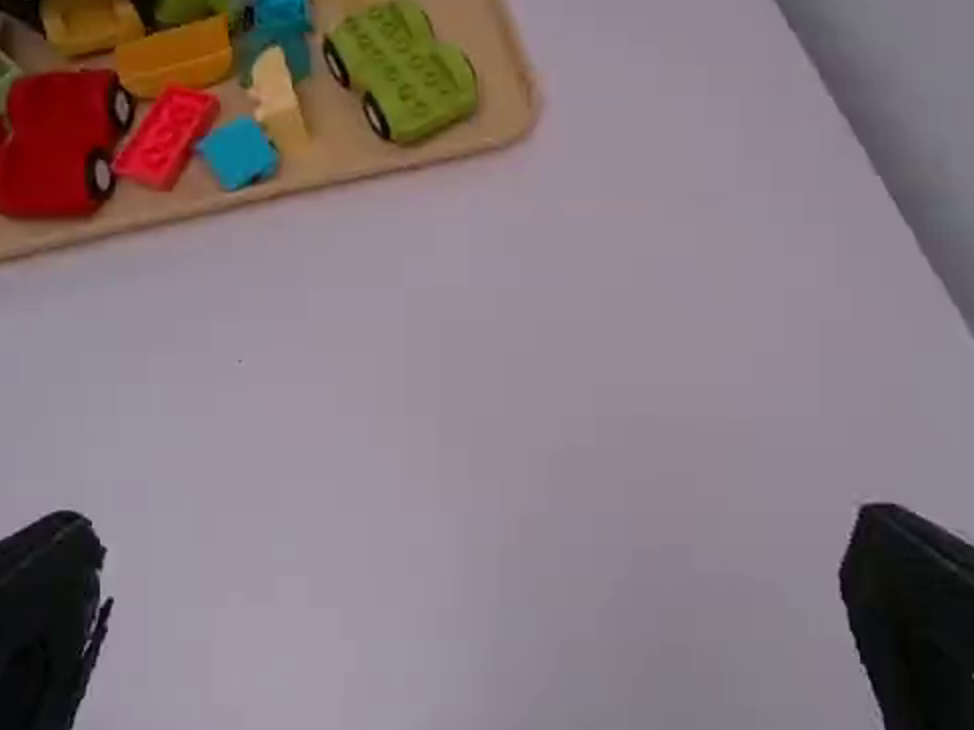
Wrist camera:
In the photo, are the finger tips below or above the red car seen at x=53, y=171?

below

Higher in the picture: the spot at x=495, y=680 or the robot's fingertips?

the robot's fingertips

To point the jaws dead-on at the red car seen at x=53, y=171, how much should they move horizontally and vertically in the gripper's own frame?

221 mm left / 61 mm down

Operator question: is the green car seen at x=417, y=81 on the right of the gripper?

no

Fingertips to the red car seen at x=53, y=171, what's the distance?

392 mm

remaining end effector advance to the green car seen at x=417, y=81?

366 mm

